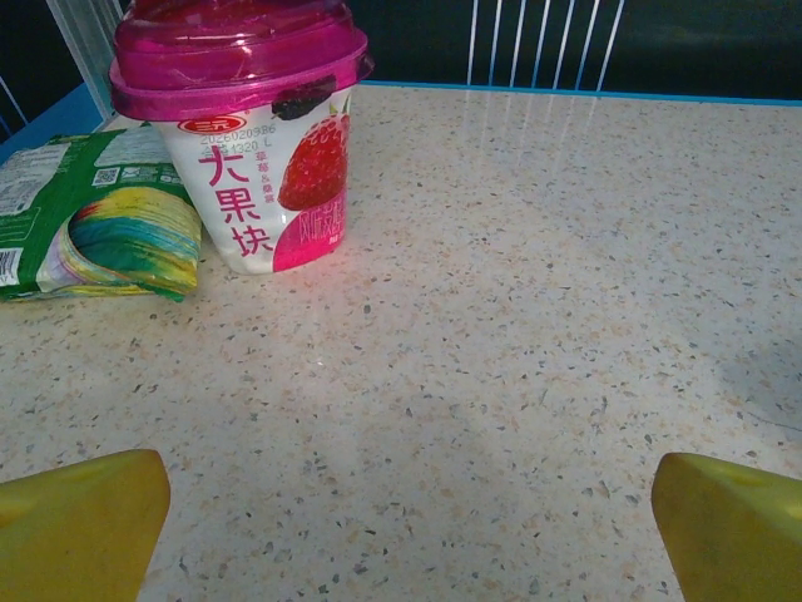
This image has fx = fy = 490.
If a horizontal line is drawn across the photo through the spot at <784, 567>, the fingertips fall above it.
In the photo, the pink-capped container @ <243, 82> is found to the left of the gripper.
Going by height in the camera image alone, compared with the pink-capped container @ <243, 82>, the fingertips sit lower.
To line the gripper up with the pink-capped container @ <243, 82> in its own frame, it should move 5.7cm left and 6.4cm up.
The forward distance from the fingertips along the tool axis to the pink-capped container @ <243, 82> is 11.3cm.
